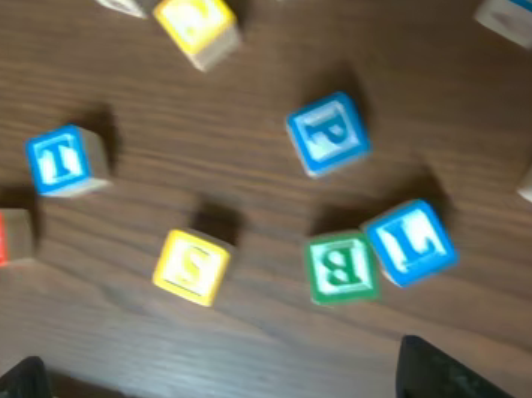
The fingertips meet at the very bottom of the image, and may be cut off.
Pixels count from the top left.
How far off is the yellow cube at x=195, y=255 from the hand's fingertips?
approximately 146 mm
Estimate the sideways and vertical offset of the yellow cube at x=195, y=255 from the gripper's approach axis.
8 mm left; 47 mm down
